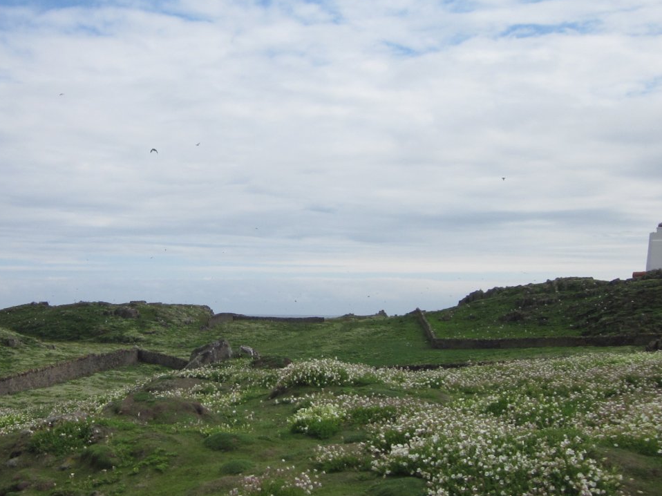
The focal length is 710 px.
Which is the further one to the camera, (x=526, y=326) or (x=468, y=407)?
(x=526, y=326)

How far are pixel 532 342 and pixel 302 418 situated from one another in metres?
31.8

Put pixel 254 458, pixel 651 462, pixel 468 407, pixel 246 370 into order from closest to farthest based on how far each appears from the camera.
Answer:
pixel 651 462 < pixel 254 458 < pixel 468 407 < pixel 246 370

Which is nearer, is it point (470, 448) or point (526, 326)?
point (470, 448)

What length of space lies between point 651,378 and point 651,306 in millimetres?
35837

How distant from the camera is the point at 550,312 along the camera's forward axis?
57.9m

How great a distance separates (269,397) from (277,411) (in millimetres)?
2337

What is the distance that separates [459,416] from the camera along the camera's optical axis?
52.1 feet

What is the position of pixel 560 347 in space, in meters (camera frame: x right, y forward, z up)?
(13.05, 43.63, -5.81)

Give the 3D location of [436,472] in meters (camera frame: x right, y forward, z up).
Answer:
(1.66, 12.12, -3.69)

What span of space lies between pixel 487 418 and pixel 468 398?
4059 mm

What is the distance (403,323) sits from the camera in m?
64.8

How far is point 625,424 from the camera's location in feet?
46.1

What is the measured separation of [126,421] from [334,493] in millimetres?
7693

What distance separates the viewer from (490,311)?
6487cm

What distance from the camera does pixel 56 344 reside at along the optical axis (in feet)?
197

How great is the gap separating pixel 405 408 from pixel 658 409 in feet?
17.6

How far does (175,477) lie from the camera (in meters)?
13.9

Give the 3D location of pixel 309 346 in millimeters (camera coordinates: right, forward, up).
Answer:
(-1794, 53949, -7478)

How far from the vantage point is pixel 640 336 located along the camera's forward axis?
43224 millimetres

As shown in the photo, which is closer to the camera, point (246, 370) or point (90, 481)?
point (90, 481)

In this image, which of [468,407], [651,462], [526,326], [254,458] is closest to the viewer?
[651,462]

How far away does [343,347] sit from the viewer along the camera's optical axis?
5122 cm
